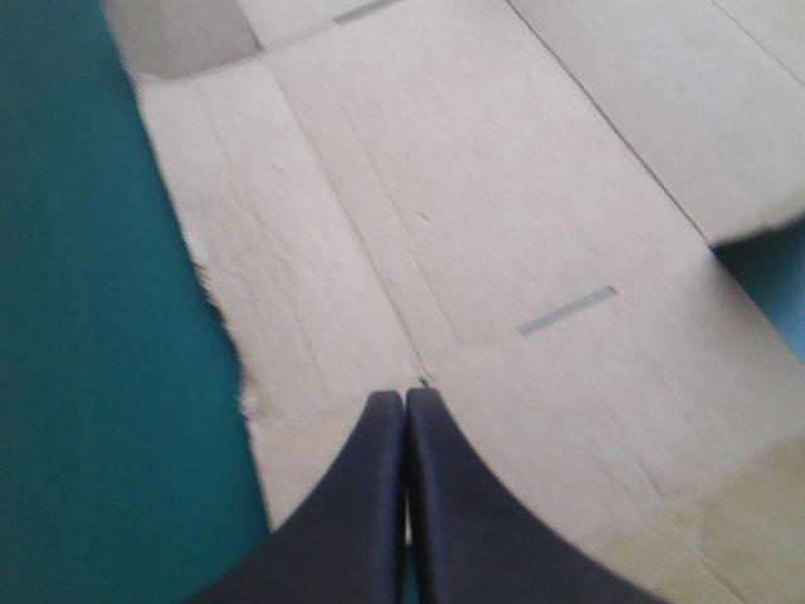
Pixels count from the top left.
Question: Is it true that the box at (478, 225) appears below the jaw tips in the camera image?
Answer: no

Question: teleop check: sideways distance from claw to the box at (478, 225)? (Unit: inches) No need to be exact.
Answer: 2 in right

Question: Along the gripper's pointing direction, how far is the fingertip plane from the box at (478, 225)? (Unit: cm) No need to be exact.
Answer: 26 cm

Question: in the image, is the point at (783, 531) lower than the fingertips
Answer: yes

